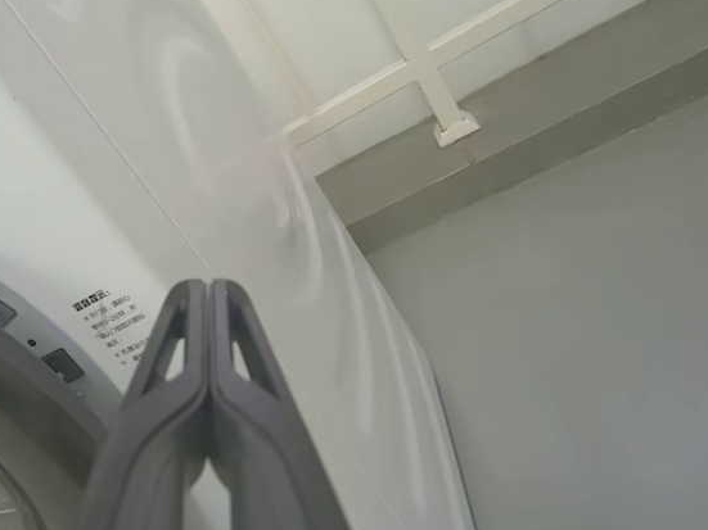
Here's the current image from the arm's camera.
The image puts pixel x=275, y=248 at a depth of 46.9 centimetres.
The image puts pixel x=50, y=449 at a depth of 27.7 centimetres.
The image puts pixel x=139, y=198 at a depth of 30.2 centimetres.
